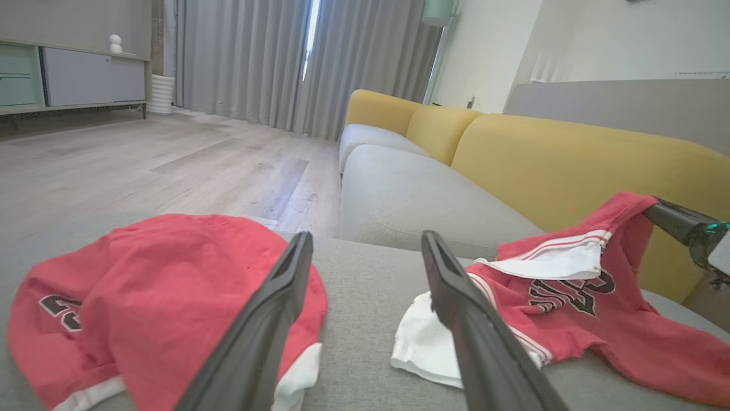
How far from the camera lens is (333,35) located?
310.3 cm

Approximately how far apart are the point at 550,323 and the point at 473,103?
221.5 centimetres

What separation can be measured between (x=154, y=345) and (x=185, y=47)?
3.935 meters

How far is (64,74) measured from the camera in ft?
4.893

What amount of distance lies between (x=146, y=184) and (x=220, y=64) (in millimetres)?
2553

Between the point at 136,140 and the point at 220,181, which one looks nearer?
the point at 220,181

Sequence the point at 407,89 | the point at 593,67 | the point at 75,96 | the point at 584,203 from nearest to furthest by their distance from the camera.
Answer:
the point at 584,203, the point at 593,67, the point at 75,96, the point at 407,89

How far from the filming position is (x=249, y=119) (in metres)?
3.357

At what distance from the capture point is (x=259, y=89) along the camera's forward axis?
3.257 m

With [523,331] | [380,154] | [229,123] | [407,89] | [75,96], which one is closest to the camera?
[523,331]

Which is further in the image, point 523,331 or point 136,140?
point 136,140

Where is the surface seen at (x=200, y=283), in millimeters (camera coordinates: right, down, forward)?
(-121, 48, 204)

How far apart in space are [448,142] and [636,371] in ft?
5.182

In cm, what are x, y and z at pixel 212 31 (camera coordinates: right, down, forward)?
(-167.2, -205.6, 298.3)

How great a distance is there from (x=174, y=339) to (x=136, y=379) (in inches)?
1.32

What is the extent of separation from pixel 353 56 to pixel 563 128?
288.1cm

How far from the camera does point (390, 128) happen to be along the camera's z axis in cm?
268.5

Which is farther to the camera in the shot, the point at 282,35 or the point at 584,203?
the point at 282,35

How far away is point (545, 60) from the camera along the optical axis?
1608 millimetres

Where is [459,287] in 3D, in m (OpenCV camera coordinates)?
(0.026, 0.019, 0.075)

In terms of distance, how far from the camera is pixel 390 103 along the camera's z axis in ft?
8.568

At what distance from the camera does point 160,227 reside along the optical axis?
0.716 feet

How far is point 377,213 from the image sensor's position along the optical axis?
66.0 centimetres
